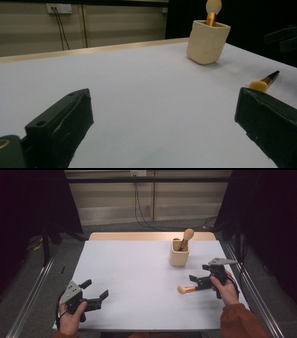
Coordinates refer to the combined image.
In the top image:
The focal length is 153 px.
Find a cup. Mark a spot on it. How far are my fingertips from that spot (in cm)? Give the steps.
Where the fingertips would meet: pixel (161, 94), depth ≈ 11.4 cm
Cup: pixel (207, 42), depth ≈ 40.3 cm
Ahead = object depth - fingertip depth = 40.3 - 11.4 = 28.9 cm
Right of the fingertips ≈ 14.7 cm
Down from the fingertips ≈ -11.9 cm
Straight-line distance = √(ahead² + right² + down²) = √(28.9² + 14.7² + (-11.9)²) = 34.5 cm
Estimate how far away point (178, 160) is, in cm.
19.0
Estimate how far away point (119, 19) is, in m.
1.54
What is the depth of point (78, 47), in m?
1.45
